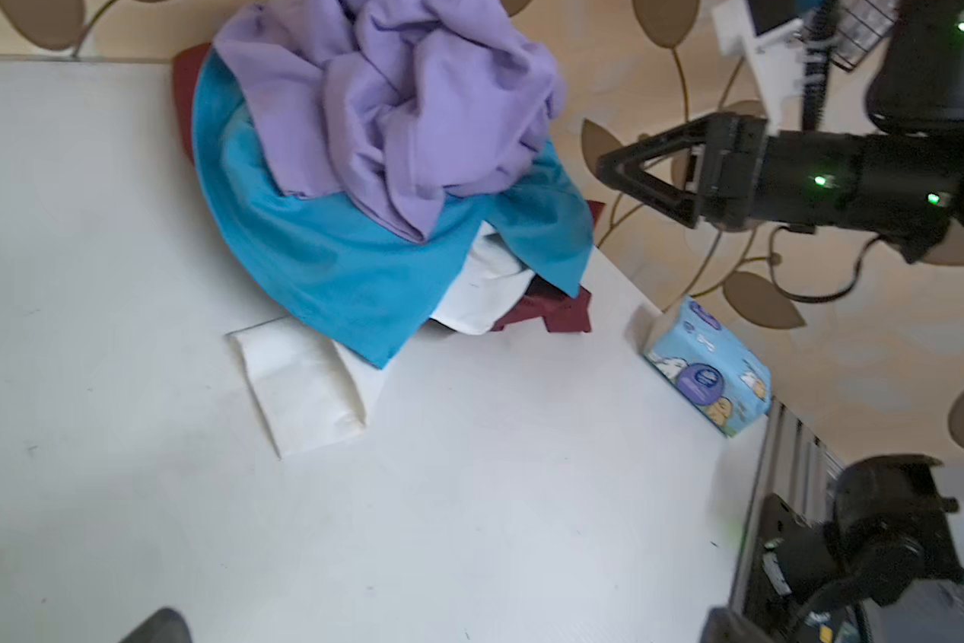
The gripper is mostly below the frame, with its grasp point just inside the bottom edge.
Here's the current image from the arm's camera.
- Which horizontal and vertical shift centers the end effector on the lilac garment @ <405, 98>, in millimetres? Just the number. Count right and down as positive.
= [-26, -71]
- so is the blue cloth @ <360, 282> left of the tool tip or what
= Yes.
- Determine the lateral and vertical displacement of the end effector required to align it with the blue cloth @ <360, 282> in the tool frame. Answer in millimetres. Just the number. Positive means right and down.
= [-60, 43]
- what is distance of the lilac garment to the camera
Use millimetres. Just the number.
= 391
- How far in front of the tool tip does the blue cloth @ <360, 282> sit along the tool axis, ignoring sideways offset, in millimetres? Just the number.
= 297
